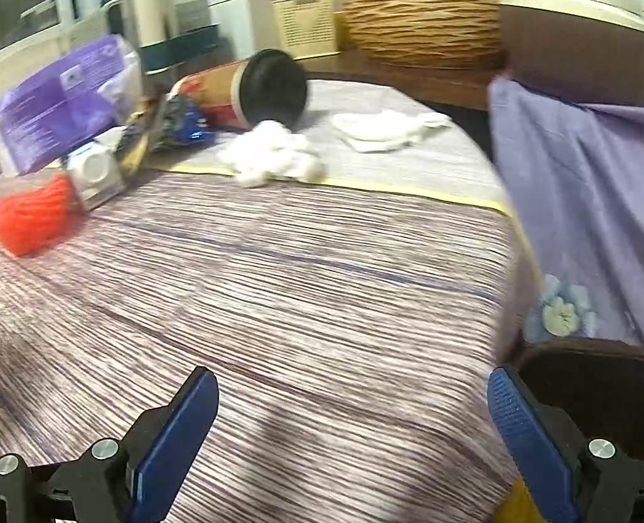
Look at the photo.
the surface at (269, 300) → the scrubber at (32, 214) length:
0.235 m
the surface at (110, 284) vs the surface at (84, 93) nearer:
the surface at (110, 284)
the surface at (531, 422) vs the surface at (395, 202) farther:
the surface at (395, 202)
